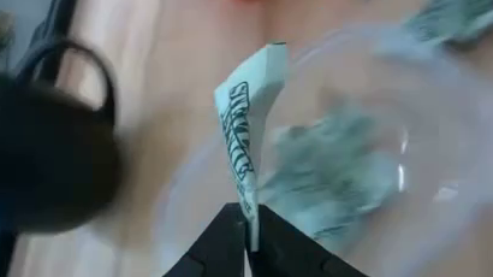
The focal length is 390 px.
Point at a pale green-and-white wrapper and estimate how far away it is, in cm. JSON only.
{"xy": [251, 107], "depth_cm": 10.2}
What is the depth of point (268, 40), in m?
0.25
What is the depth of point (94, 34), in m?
0.37
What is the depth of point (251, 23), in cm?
25.9
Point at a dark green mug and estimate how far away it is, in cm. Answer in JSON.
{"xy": [19, 166], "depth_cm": 21.8}
